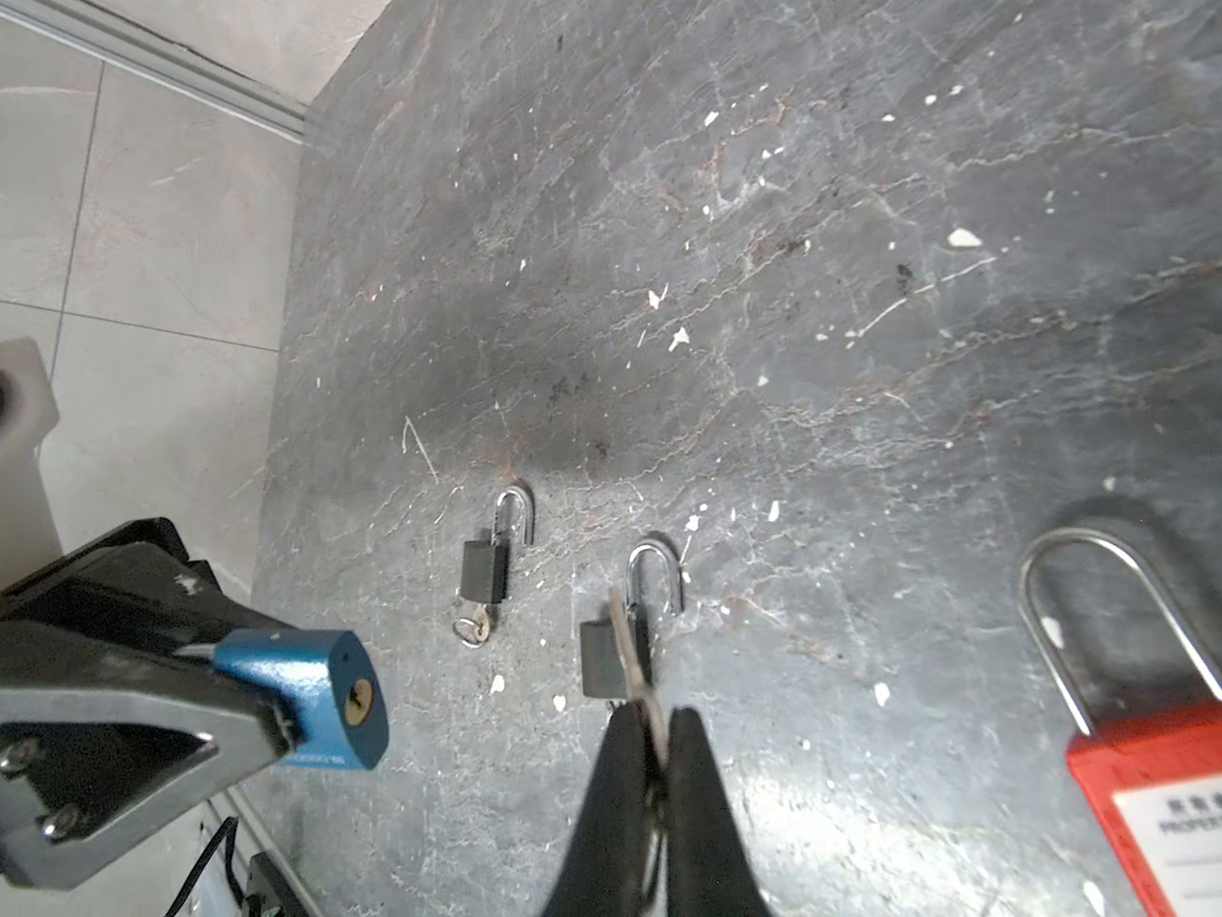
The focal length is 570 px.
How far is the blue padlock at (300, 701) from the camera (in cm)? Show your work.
Real size ≈ 3.5 cm
Edge pixels: (300, 629), (300, 765)
Apparent size = 765 - 629 = 136 px
Depth = focal length · real size / apparent size = 570 · 3.5 / 136 = 14.7 cm
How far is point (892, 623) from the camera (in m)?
0.174
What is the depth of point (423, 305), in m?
0.415
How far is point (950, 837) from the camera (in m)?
0.157
